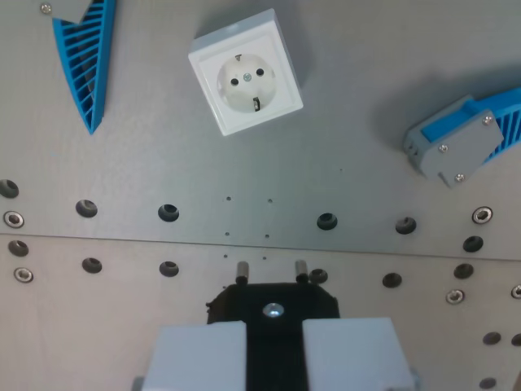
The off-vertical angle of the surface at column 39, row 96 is 90 degrees.
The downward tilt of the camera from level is 62 degrees.
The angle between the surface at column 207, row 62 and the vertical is 87 degrees.
